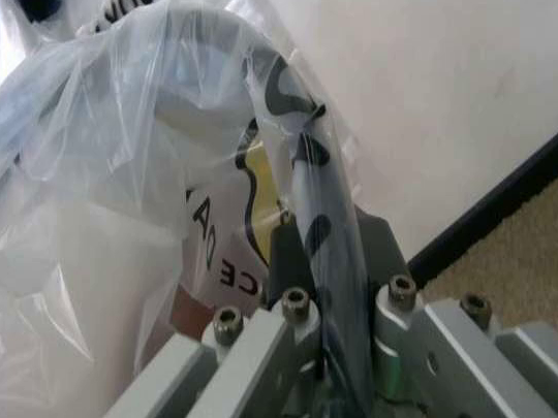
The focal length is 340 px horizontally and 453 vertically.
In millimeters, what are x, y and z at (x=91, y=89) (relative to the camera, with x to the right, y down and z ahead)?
(-78, -37, 140)

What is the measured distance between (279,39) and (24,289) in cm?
28.5

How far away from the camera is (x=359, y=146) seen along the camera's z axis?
38.7 cm

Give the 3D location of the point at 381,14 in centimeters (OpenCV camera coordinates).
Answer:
(10.9, -15.4, 35.0)

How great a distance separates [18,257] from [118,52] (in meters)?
0.08

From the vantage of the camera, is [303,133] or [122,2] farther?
[122,2]

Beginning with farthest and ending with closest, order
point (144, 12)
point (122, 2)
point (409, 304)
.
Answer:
1. point (122, 2)
2. point (144, 12)
3. point (409, 304)

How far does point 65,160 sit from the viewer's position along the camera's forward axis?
0.14 m

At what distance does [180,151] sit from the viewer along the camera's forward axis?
0.14 metres

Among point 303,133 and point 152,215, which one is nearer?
point 303,133

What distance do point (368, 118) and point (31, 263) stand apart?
0.33 metres

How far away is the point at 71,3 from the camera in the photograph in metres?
0.33

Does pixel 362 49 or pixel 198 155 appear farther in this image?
pixel 362 49

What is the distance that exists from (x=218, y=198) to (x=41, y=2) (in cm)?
30.5

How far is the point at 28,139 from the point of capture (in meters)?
0.14

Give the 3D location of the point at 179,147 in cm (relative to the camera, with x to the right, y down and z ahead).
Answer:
(-4.2, -2.0, 14.3)

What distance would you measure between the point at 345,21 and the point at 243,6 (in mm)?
107

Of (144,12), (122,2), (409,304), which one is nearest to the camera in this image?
(409,304)

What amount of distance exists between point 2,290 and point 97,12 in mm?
263

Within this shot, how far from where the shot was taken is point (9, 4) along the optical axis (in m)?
0.33

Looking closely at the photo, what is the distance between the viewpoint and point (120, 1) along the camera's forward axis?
0.33m

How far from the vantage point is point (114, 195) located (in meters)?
0.15

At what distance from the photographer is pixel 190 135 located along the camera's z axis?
142mm
